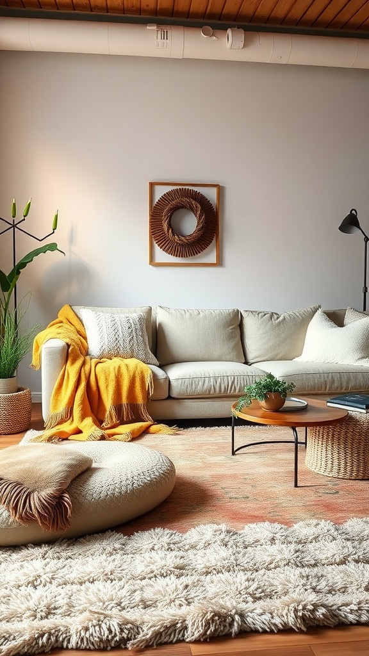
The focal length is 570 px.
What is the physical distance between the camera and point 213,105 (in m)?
4.91

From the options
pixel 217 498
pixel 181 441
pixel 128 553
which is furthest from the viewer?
pixel 181 441

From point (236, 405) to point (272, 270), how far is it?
2.28 m

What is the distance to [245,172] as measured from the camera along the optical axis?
4.97m

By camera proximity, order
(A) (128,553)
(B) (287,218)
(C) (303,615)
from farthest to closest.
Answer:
(B) (287,218), (A) (128,553), (C) (303,615)

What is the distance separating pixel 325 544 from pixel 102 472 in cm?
89

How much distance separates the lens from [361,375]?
13.2 ft

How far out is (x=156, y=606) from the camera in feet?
5.32

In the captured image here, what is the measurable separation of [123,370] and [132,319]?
53 centimetres

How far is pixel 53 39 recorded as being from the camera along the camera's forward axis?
4.42m

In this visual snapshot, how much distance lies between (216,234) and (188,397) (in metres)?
1.67

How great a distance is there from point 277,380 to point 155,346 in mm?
1751

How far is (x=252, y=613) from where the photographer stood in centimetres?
159

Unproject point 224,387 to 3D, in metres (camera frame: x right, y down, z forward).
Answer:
(0.27, 0.40, 3.90)

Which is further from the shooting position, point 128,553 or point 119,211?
point 119,211

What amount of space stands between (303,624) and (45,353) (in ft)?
8.33

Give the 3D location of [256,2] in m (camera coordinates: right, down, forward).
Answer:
(0.55, -2.49, 4.38)

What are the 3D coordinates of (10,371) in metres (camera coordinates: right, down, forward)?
(-1.18, 0.30, 3.90)

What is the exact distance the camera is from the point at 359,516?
2363 mm

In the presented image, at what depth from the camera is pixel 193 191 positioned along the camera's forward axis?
192 inches

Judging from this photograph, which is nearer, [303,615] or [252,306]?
[303,615]

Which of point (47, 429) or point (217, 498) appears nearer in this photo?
point (217, 498)

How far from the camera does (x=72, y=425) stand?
144 inches
